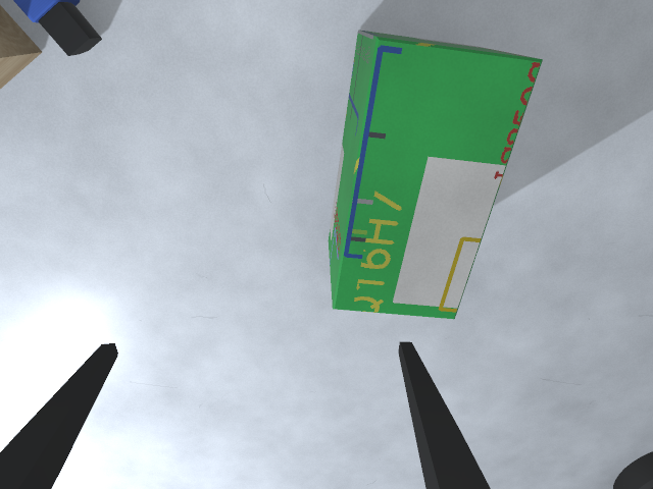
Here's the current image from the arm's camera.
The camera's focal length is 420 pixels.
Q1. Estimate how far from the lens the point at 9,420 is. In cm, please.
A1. 29.9

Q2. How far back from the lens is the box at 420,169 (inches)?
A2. 5.9

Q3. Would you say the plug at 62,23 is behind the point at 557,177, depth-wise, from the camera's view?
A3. No

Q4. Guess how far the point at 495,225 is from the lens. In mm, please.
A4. 234

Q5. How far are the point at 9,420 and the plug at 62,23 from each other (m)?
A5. 0.277

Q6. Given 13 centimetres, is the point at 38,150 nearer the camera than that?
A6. No

